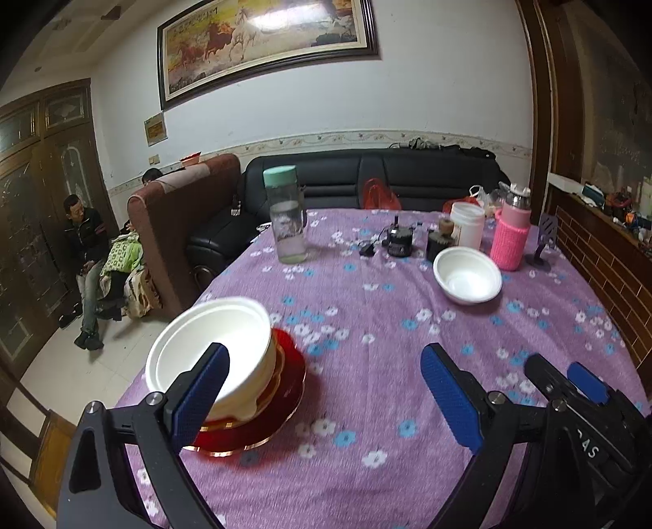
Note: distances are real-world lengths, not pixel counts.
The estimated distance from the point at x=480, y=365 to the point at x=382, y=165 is 1.42 m.
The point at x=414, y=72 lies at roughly 1.21 m from the camera.
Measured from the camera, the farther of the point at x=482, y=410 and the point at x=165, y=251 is the point at x=165, y=251.
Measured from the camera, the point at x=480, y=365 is 0.29 m away.
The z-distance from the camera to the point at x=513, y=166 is 1.37 m.
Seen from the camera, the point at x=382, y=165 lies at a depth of 1.44 m.
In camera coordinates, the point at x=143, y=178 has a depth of 1.68 m.
